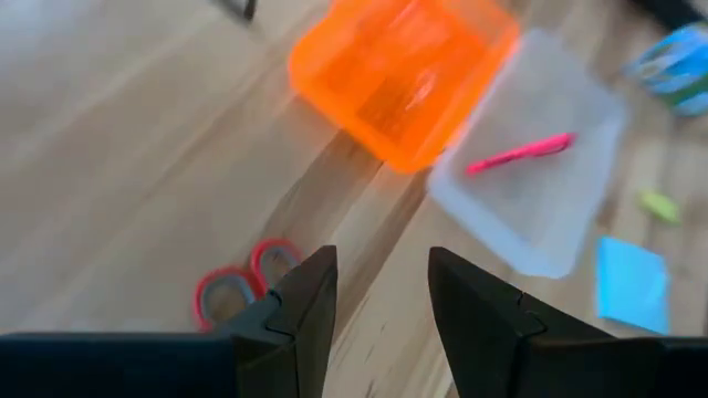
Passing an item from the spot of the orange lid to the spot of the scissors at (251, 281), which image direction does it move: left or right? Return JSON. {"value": "left"}
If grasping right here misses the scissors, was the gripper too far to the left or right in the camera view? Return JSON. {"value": "right"}
